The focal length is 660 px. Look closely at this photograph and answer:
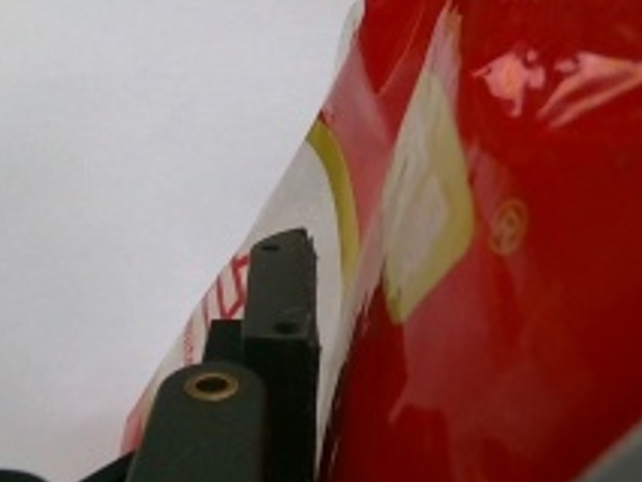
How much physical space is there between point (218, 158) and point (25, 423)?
165 mm

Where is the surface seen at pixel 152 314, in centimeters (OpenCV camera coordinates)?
(-6.6, 2.9, 25.0)

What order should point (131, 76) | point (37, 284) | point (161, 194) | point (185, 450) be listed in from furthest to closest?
point (131, 76), point (161, 194), point (37, 284), point (185, 450)

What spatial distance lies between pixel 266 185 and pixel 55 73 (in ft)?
0.37

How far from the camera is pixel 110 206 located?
27.3 centimetres

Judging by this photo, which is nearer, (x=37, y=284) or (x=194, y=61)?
(x=37, y=284)

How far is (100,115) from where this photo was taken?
30.1 cm

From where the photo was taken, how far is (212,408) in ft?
0.23

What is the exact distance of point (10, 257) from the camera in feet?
0.77

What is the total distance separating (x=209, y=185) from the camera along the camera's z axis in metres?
0.31

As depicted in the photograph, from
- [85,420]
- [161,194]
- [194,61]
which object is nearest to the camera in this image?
[85,420]

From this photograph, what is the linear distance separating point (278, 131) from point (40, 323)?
18.1 centimetres

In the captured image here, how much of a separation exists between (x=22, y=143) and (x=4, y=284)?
72 mm

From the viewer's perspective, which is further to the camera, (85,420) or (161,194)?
(161,194)

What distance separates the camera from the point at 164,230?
279 mm

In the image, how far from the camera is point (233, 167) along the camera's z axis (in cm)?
32.7

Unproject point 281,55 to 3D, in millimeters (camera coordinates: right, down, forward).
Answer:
(-25, -114, 409)

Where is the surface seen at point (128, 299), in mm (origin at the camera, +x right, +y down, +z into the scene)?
(-75, 23, 249)

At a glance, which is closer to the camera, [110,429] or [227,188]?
[110,429]

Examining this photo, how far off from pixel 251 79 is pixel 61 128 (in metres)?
0.13

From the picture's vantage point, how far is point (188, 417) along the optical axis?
69 mm

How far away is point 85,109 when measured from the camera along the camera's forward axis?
29.9 centimetres

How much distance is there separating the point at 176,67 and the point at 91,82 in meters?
0.05
